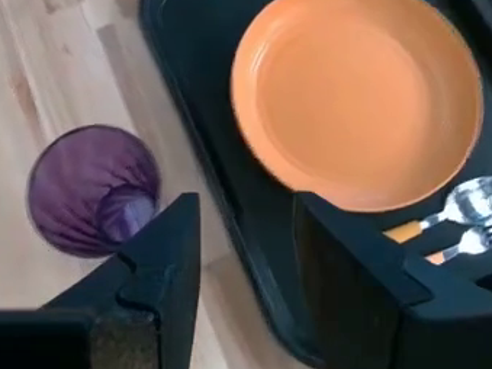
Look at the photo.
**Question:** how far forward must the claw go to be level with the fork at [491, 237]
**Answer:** Looks like 29.4 cm.

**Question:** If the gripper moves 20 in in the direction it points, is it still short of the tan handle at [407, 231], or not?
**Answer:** nope

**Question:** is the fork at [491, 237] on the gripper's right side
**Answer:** yep

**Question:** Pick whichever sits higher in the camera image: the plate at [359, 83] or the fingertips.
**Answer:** In the camera image, the plate at [359, 83] appears higher than the fingertips.

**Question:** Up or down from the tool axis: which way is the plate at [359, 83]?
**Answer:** To aim directly at the plate at [359, 83], the end effector must shift, in its own frame, down.

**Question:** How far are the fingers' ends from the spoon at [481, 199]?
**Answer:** roughly 43.8 cm

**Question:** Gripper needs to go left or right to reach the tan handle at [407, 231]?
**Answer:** For the tan handle at [407, 231], it's right.

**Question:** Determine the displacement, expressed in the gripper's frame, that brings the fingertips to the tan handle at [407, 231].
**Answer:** Shift 18.1 cm to the right, 19.4 cm down and 29.4 cm forward.

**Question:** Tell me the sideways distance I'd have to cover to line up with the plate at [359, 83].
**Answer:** Roughly 15.0 cm to the right.

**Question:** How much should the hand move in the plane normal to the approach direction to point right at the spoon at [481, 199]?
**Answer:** Aligning the claw with the spoon at [481, 199] in the tool frame takes 25.8 cm to the right and 17.0 cm down.

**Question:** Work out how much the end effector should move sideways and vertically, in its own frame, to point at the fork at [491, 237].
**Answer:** Aligning the claw with the fork at [491, 237] in the gripper's own frame takes 26.5 cm to the right and 20.1 cm down.

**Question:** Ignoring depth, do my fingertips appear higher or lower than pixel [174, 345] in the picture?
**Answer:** The fingertips are higher in the picture.

